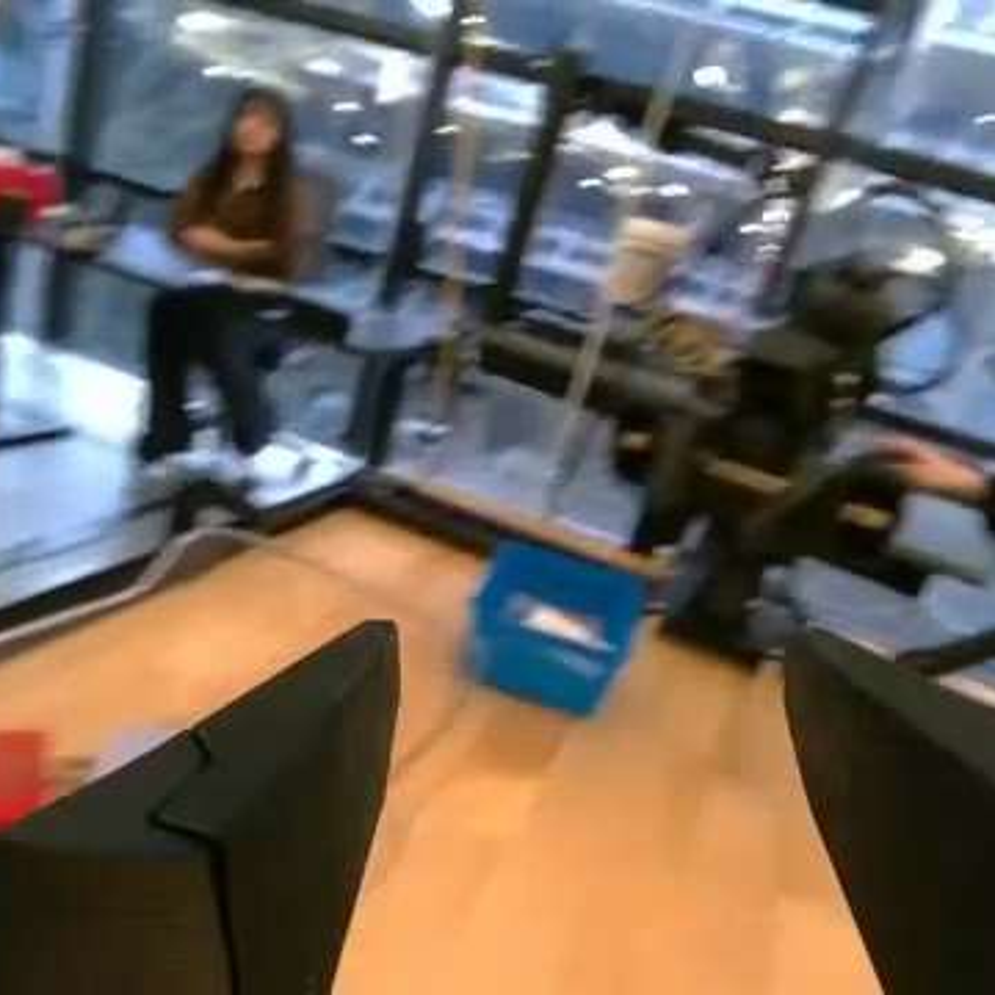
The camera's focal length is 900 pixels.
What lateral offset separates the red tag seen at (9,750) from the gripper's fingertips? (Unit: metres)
left 0.210 metres
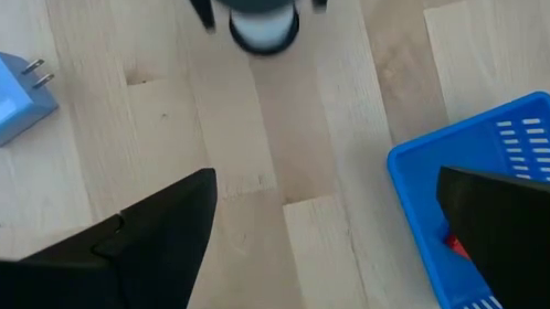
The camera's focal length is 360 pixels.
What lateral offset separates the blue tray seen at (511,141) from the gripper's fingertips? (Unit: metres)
right 0.149 metres
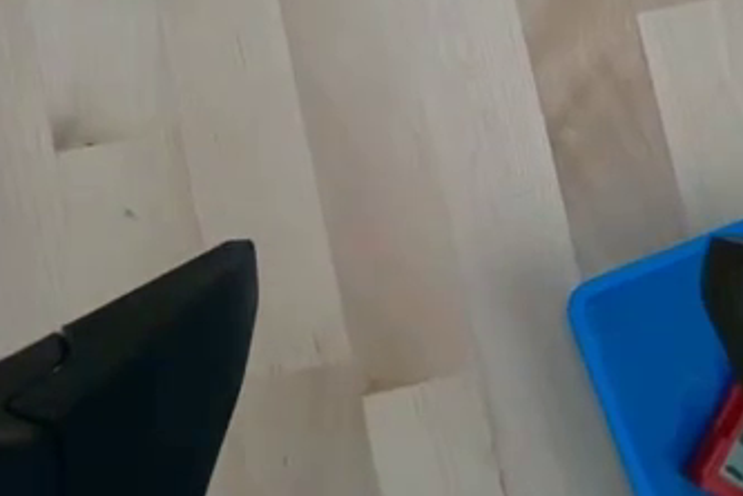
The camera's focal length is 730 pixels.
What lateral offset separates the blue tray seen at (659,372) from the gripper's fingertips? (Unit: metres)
right 0.082 metres
